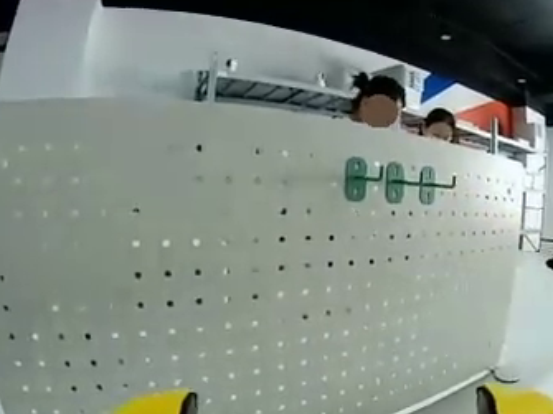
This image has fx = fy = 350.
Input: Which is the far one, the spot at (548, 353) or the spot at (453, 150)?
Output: spot at (548, 353)
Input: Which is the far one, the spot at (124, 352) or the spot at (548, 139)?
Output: spot at (548, 139)
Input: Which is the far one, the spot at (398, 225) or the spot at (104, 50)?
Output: spot at (104, 50)
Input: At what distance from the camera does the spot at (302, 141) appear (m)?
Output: 0.317
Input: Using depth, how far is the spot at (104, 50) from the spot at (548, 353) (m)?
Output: 3.170
